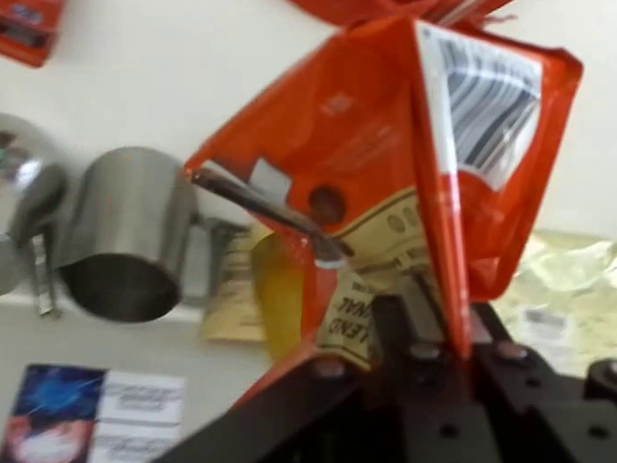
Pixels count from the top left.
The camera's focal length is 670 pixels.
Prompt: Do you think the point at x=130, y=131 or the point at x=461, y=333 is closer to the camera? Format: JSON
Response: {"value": "point at x=461, y=333"}

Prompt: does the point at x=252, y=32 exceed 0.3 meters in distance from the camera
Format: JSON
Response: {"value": true}

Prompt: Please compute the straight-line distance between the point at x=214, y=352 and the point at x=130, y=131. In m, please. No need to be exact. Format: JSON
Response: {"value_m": 0.22}

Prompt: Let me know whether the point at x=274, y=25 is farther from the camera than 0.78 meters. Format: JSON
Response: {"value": false}

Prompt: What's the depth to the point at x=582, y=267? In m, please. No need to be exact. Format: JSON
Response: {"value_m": 0.66}

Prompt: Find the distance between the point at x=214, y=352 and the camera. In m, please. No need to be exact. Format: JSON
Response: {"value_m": 0.64}

